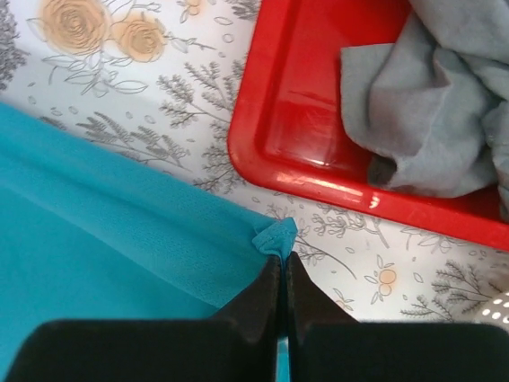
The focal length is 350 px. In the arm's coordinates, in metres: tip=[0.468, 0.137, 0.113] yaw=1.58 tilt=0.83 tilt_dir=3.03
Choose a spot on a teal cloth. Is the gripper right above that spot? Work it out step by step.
Teal cloth: at (70, 232)
Going straight down, the gripper lands at: (267, 234)
Offset right in the image ≈ -0.127 m
Offset up in the image ≈ 0.003 m
Image right, in the arm's axes = (cos(yaw), sin(yaw)) = (cos(1.58), sin(1.58)) = (-0.009, 1.000)
Image up, in the arm's axes = (-sin(yaw), cos(yaw)) = (-1.000, -0.009)
Move = offset right · image right + offset up · image up = -0.127 · (-0.009, 1.000) + 0.003 · (-1.000, -0.009) = (-0.002, -0.127) m
Target = tip + move = (0.468, 0.137) + (-0.002, -0.127) = (0.466, 0.010) m
Length of the move = √((-0.002)² + (-0.127)²) = 0.127 m
Lined up (within 0.02 m)? 0.127 ≥ 0.02, so no
